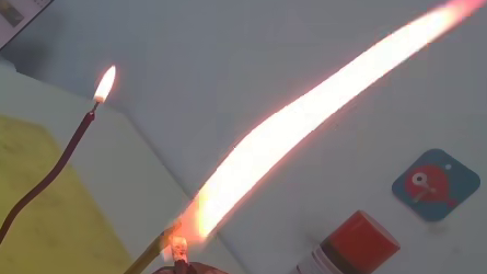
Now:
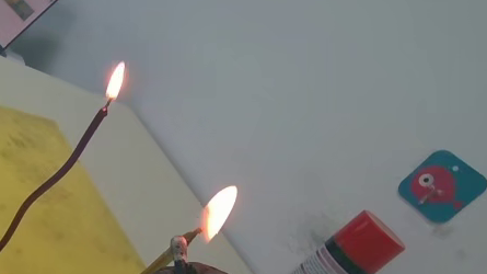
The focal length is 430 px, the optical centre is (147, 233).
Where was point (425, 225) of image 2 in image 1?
[419, 223]
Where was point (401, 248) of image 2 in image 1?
[396, 247]
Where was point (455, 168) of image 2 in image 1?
[448, 166]
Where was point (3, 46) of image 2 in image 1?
out of view
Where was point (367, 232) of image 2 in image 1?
[362, 233]
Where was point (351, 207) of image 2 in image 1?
[346, 207]
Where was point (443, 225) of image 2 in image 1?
[438, 223]
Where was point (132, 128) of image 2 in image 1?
[125, 133]
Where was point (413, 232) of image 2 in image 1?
[407, 231]
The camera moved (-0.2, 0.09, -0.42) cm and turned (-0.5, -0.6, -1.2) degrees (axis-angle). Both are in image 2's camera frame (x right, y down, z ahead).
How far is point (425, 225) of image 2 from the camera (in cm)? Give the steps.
In image 1: (419, 223)
Lens distortion: small
With the camera's turn undone = (419, 223) rotated by (0.5, 0.6, 1.2) degrees = (426, 225)
Disparity in x = 426 - 425 = 1 px, too small to triangulate
Depth ≈ 52.4 cm
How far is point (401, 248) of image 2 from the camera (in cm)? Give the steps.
In image 1: (396, 247)
Lens distortion: small
With the camera's turn undone = (396, 247) rotated by (0.5, 0.6, 1.2) degrees = (402, 249)
Disparity in x = 402 - 401 = 1 px, too small to triangulate
Depth ≈ 46.4 cm
